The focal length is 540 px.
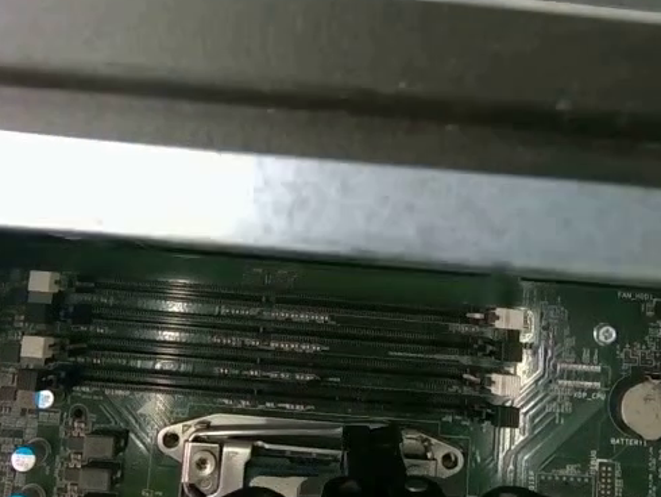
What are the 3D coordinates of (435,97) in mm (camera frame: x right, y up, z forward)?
(7, 10, 37)

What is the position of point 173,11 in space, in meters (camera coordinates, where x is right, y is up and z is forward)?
(-0.011, 0.016, 0.037)

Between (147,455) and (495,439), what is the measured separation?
118 millimetres

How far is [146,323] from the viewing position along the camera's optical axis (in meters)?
0.18

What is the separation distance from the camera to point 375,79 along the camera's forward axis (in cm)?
3.7

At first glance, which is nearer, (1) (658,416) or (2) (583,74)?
(2) (583,74)

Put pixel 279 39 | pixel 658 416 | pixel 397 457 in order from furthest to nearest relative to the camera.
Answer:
pixel 658 416, pixel 397 457, pixel 279 39

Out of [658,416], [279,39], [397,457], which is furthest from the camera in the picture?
[658,416]

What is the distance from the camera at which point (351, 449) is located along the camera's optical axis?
13.7 cm

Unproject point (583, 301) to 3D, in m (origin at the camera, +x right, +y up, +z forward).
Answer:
(0.089, -0.019, 0.187)

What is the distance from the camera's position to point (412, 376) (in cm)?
18.1

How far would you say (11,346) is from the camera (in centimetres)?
18.1

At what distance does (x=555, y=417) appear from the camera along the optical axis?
0.18 meters

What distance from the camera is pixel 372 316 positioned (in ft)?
0.60

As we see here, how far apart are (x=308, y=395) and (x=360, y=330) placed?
0.03 meters

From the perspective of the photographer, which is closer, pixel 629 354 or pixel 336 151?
pixel 336 151

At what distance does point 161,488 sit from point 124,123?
0.563 ft

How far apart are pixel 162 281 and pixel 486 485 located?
0.13 m

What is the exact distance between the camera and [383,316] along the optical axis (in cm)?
18.3

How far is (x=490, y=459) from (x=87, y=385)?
13.9cm

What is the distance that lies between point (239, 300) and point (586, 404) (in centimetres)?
12.5

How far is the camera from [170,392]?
7.10 inches

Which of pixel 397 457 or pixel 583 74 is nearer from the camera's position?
pixel 583 74
